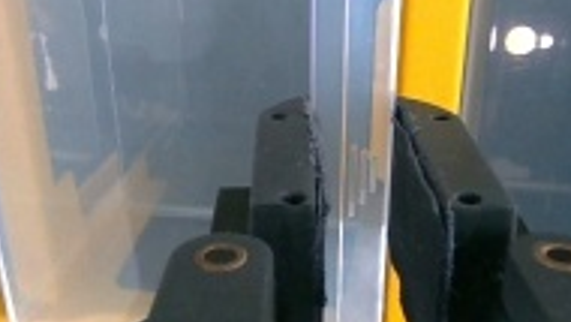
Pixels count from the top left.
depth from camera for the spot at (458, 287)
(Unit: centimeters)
7.5 cm
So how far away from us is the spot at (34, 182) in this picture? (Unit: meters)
0.135 m
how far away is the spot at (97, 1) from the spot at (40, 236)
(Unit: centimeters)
5.1 cm
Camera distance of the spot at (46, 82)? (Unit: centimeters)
13.0 cm
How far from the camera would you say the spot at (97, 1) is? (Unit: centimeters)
11.9 cm
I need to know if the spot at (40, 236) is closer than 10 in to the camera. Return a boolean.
true
